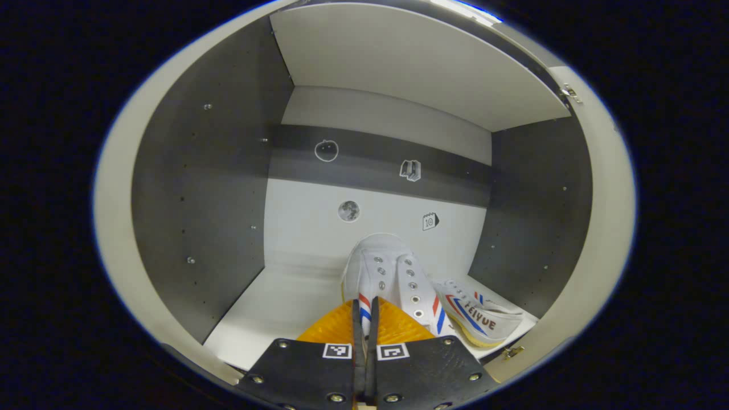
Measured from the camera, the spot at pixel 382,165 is 32.7 centimeters away.
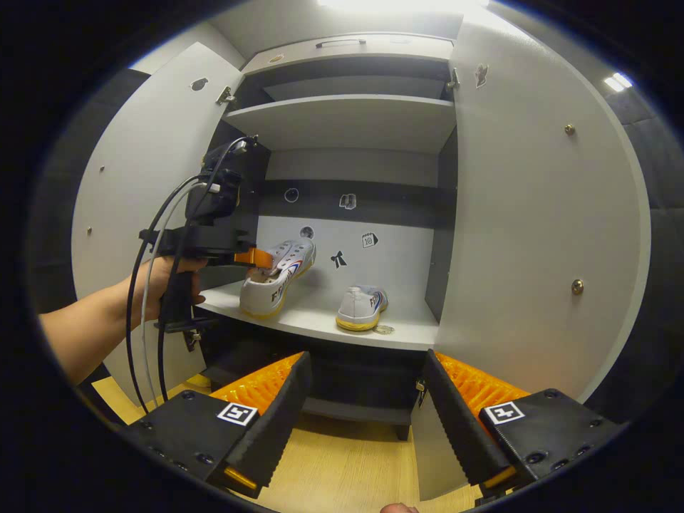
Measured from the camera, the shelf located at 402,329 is 35.4 centimeters away.
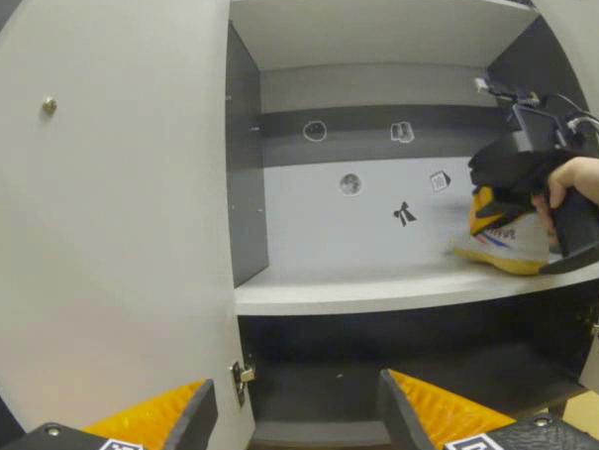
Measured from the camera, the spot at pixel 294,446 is 32.0 centimeters away.
